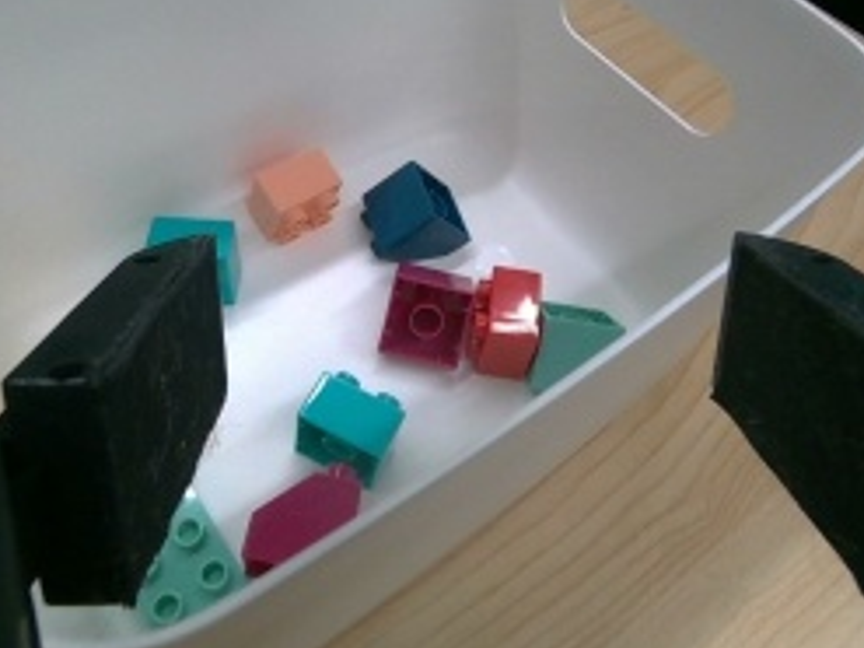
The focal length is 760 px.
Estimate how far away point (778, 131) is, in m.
0.246
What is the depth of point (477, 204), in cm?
35.7
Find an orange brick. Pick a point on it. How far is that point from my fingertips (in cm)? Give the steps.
Where the fingertips would meet: pixel (464, 293), depth ≈ 11.4 cm
Orange brick: pixel (295, 194), depth ≈ 30.9 cm
Forward = object depth - fingertip depth = 30.9 - 11.4 = 19.5 cm
Right of the fingertips ≈ -5.2 cm
Down from the fingertips ≈ -2.7 cm
Straight-line distance = √(forward² + right² + down²) = √(19.5² + (-5.2)² + (-2.7)²) = 20.4 cm
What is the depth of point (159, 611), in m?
0.221
